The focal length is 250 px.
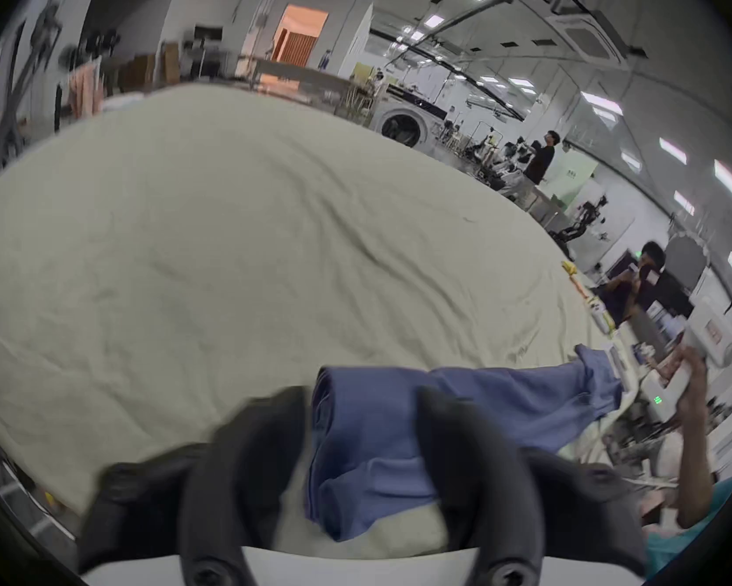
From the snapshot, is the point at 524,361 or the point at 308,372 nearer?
the point at 308,372

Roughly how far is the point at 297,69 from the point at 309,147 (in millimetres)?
1601

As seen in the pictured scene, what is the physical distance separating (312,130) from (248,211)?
413 millimetres

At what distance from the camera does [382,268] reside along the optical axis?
10.88 inches

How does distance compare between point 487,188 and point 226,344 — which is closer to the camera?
point 226,344

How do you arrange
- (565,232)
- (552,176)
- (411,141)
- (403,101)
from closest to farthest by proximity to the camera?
(403,101) → (411,141) → (565,232) → (552,176)

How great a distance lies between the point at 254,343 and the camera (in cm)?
16.2

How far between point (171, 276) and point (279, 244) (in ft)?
0.347

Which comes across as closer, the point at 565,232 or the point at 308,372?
the point at 308,372

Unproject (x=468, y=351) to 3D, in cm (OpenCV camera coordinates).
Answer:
(11.5, 6.7, 26.0)

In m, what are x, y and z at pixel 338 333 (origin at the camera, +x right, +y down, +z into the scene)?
(-0.022, 0.033, 0.200)

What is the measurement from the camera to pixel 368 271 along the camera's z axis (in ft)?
0.861

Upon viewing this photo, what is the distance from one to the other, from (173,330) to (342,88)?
6.867 ft

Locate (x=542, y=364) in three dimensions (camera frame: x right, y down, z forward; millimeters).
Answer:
(273, 114, 315)

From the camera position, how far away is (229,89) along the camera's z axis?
60.2 cm

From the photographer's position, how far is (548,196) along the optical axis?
4184 millimetres

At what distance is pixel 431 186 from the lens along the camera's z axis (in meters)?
0.575

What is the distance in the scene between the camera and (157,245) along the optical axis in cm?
16.2

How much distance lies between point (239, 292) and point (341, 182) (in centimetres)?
26.8

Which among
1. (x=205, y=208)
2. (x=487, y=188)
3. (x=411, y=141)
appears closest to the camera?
(x=205, y=208)

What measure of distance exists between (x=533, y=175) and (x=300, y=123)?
526.0 cm

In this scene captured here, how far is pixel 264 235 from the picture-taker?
22.7cm

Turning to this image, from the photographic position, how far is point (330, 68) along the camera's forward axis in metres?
4.448
